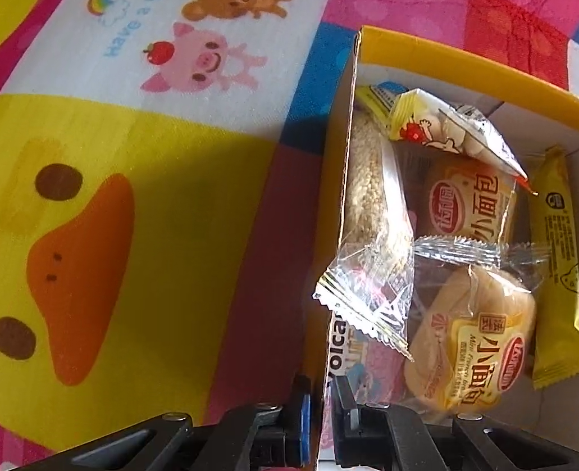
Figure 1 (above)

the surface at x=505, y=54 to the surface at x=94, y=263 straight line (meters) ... 0.311
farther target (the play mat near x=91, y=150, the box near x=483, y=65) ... play mat
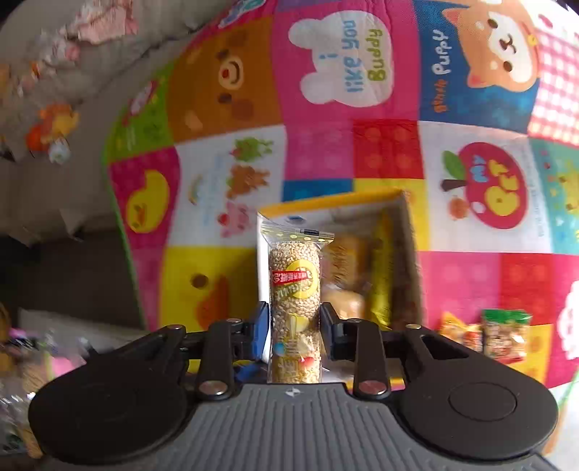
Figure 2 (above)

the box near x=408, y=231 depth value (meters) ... 0.255
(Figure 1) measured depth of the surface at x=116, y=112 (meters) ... 0.225
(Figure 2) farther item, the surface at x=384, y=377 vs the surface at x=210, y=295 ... surface at x=210, y=295
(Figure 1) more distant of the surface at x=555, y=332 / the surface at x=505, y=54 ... surface at x=505, y=54
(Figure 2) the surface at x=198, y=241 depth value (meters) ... 0.400
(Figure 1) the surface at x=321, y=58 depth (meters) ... 0.246
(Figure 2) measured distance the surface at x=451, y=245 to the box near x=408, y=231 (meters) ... 0.096
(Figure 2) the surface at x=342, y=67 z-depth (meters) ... 0.299
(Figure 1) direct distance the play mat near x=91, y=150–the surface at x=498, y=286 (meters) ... 0.220
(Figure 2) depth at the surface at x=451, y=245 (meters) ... 0.300
